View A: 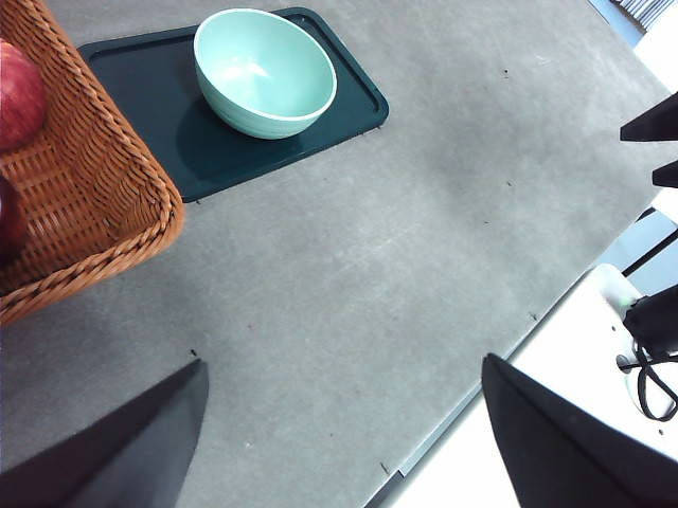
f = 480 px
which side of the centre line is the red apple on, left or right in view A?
Left.
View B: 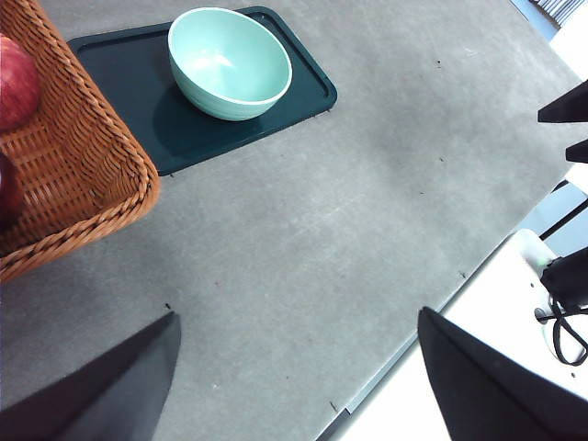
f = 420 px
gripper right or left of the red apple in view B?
Right.
